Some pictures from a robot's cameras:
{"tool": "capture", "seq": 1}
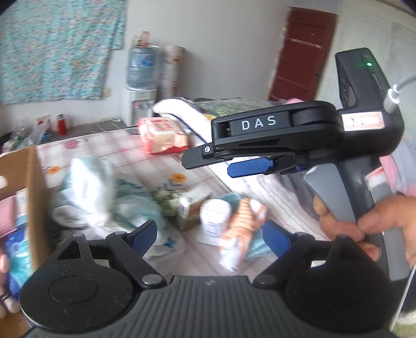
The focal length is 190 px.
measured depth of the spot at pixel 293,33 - 2.03 meters
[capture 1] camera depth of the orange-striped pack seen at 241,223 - 0.31 meters
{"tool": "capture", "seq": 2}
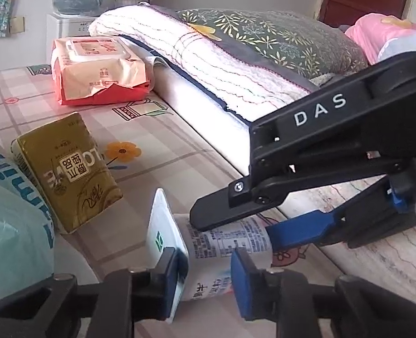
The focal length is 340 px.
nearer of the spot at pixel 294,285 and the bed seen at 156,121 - the spot at pixel 294,285
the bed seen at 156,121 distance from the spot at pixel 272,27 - 0.27 meters
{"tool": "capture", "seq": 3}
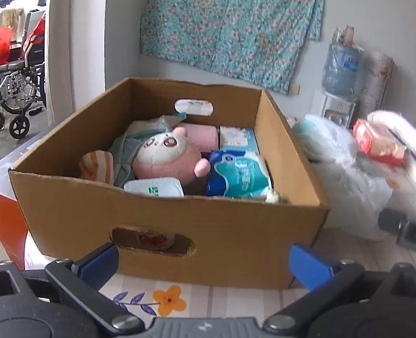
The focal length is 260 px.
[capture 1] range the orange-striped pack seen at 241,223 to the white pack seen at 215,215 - 0.05 meters
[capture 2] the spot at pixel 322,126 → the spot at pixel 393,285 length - 0.17 meters
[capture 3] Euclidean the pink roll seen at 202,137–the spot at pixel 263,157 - 0.13 meters
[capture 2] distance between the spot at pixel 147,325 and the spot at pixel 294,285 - 0.12 meters
